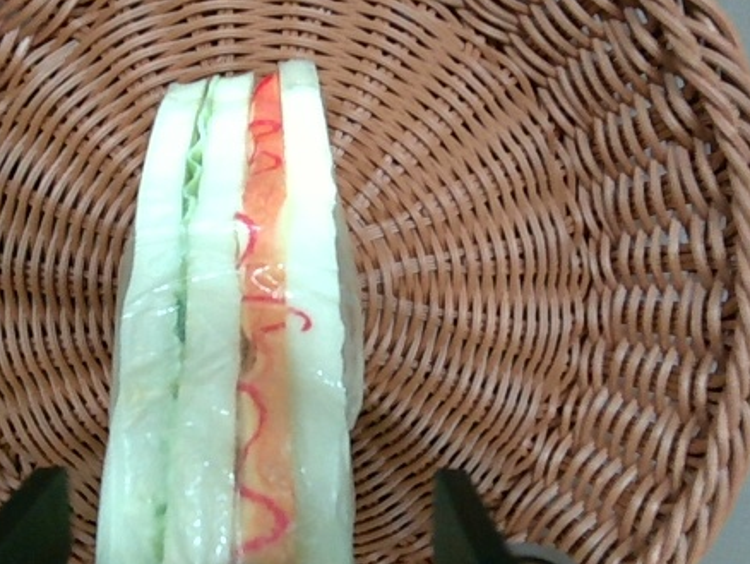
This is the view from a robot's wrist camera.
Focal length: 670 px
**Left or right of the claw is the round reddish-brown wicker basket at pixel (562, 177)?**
Right.

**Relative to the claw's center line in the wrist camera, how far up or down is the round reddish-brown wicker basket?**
7.3 centimetres up.

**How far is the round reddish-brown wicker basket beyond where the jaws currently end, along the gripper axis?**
~6.9 centimetres.

